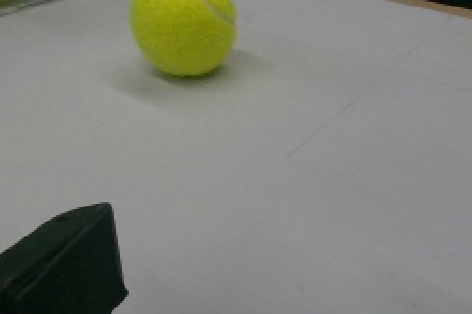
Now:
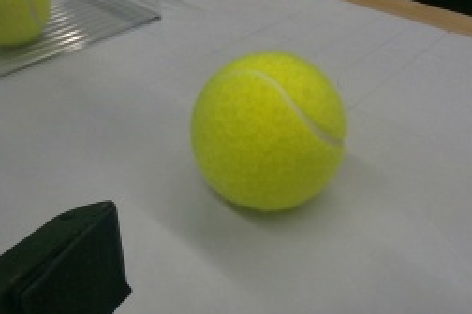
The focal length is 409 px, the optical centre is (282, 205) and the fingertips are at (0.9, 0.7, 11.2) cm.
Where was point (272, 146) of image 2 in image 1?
[179, 12]
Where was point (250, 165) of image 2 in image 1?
[166, 26]
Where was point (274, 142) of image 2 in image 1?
[181, 10]
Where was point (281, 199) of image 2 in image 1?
[191, 54]
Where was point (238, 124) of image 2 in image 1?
out of view
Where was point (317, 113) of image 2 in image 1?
out of view
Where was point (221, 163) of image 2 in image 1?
[149, 28]
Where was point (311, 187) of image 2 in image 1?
[211, 47]
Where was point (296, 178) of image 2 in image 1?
[198, 37]
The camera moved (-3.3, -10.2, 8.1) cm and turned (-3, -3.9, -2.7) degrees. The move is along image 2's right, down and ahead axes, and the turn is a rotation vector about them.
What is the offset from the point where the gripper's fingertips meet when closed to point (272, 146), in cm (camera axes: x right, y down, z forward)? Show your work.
Same point in image 1: (179, 12)
Lens distortion: small
With the camera's turn undone = (179, 12) rotated by (3, 3.9, 2.7) degrees = (216, -16)
Parallax in y = -16 - 146 = -162 px
Pixels from centre = -16 - 205 = -221 px
Depth = (focal length * move down - pixels from centre * move ahead) / parallax = (409 * (-10.2) - (-221) * 8.1) / (-162) = (-4171.8 - (-1790.1)) / (-162) = -2381.7 / (-162) = 14.7 cm
Right of the camera = (x - centre x) * depth / focal length = (272 - 282) * 14.7 / 409 = -0.4 cm
Down from the camera = (y - centre y) * depth / focal length = (146 - 205) * 14.7 / 409 = -2.1 cm
From the fingertips = (right, down, depth) - fingertips = (-0.4, -2.1, 14.7) - (0.9, 0.7, 11.2) = (-1.3, -2.8, 3.5) cm
Would the fingertips close on that exact spot? no
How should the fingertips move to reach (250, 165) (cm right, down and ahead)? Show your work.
Same point in image 1: (166, 26)
Lens distortion: small
With the camera's turn undone = (166, 26) rotated by (3, 3.9, 2.7) degrees = (202, -2)
Parallax in y = -2 - 165 = -167 px
Pixels from centre = -2 - 205 = -207 px
Depth = (focal length * move down - pixels from centre * move ahead) / parallax = (409 * (-10.2) - (-207) * 8.1) / (-167) = (-4171.8 - (-1676.7)) / (-167) = -2495.1 / (-167) = 14.9 cm
Right of the camera = (x - centre x) * depth / focal length = (250 - 282) * 14.9 / 409 = -1.2 cm
Down from the camera = (y - centre y) * depth / focal length = (165 - 205) * 14.9 / 409 = -1.5 cm
From the fingertips = (right, down, depth) - fingertips = (-1.2, -1.5, 14.9) - (0.9, 0.7, 11.2) = (-2.1, -2.2, 3.7) cm
Would the fingertips close on that exact spot? no
